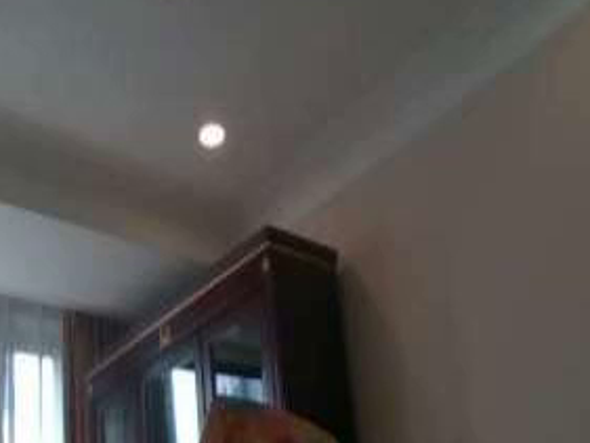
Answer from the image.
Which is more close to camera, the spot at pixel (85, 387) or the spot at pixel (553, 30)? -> the spot at pixel (553, 30)
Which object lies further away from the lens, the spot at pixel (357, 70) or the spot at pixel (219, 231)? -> the spot at pixel (219, 231)
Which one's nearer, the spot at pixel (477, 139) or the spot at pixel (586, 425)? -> the spot at pixel (586, 425)
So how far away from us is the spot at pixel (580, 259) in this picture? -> 2.31m
